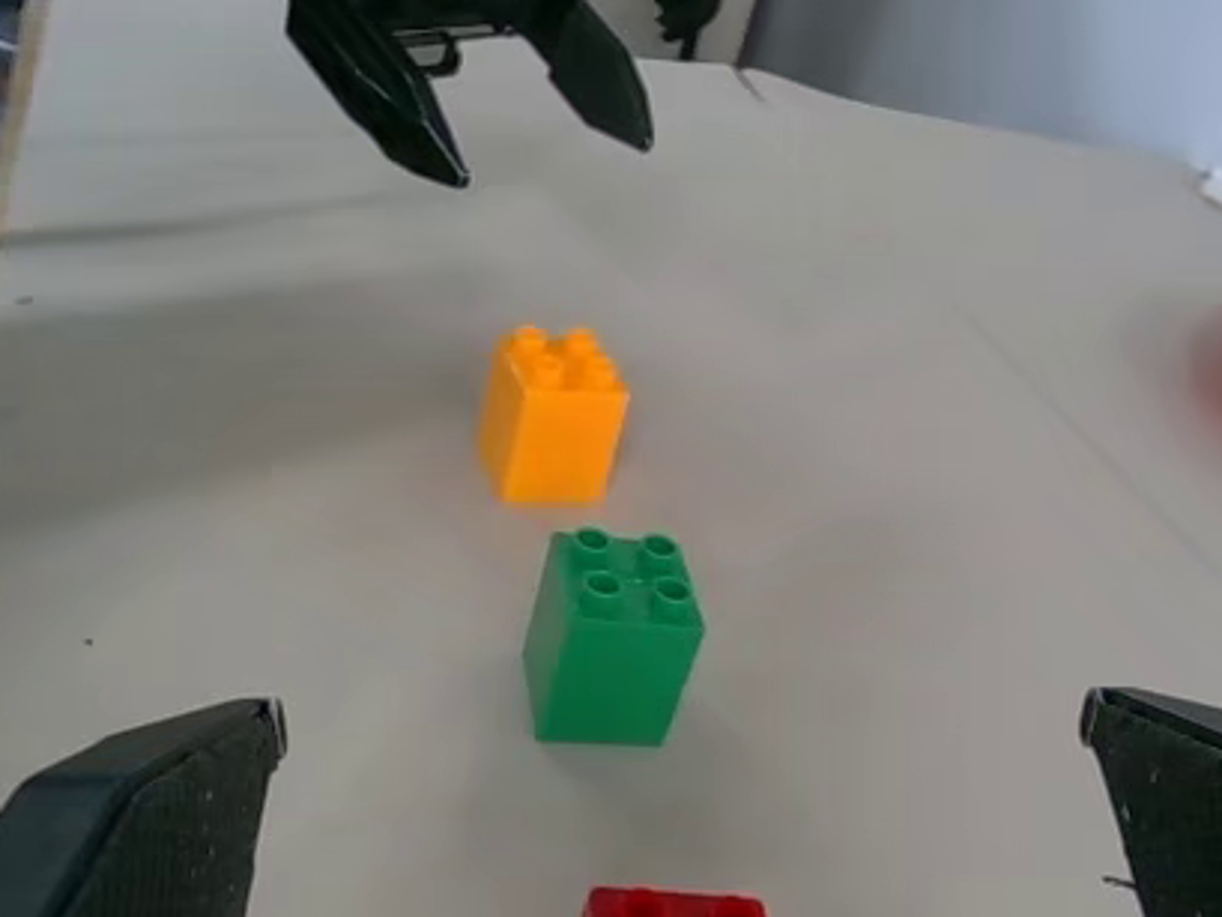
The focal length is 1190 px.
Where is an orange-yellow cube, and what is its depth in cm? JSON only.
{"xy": [557, 398], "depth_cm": 31.7}
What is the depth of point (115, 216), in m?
0.412
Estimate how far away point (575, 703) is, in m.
0.265
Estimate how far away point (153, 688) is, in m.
0.256
